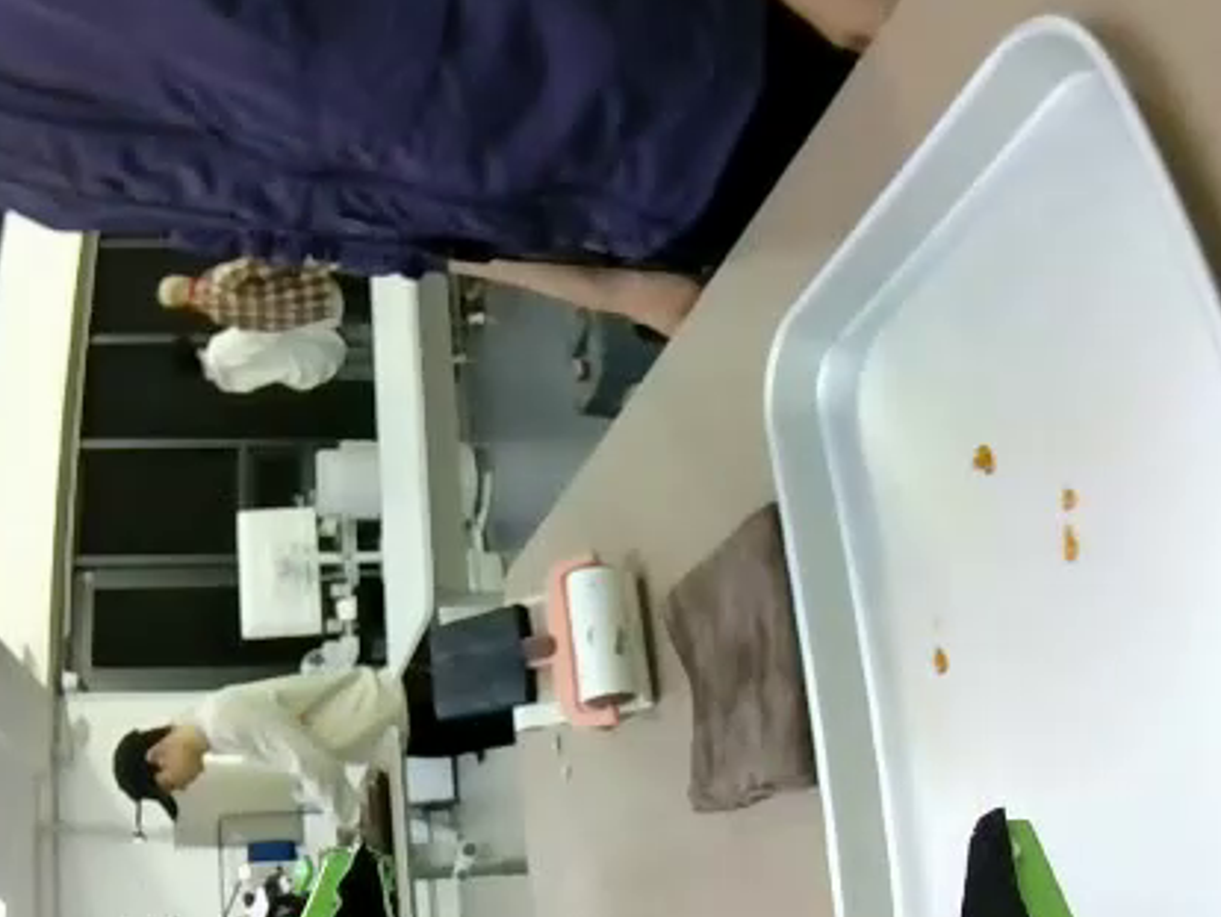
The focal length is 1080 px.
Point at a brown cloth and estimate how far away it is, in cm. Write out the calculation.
Pixel: (729, 608)
Edge pixels: (720, 547), (754, 799)
Span in pixels = √((754 - 720)² + (799 - 547)²) = 254 px
Physical span ≈ 15.8 cm
Distance = focal length × physical span / span in pixels = 1080 × 15.8 / 254 = 67.2 cm
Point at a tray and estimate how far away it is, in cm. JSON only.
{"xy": [1098, 667], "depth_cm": 34.1}
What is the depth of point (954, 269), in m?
0.422
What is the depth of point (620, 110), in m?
0.613
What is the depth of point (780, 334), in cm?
54.2
